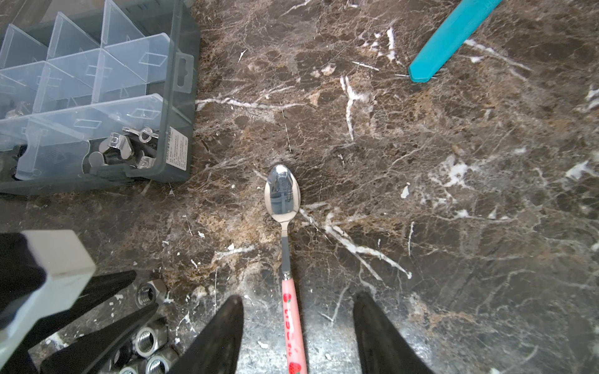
[request] The spoon at (282, 194) farther than pixel (365, 321) by? Answer in a sentence.
[reply] The spoon at (282, 194) is farther from the camera than pixel (365, 321) by 11.4cm.
[request] From the camera, how far is pixel (279, 358)? Answer in a sentence.
[reply] As far as I can tell, pixel (279, 358) is 18.3cm from the camera.
[request] Depth of pixel (542, 16) from the viewer? Tell me briefly.
[reply] The distance from the camera to pixel (542, 16) is 20.5cm.
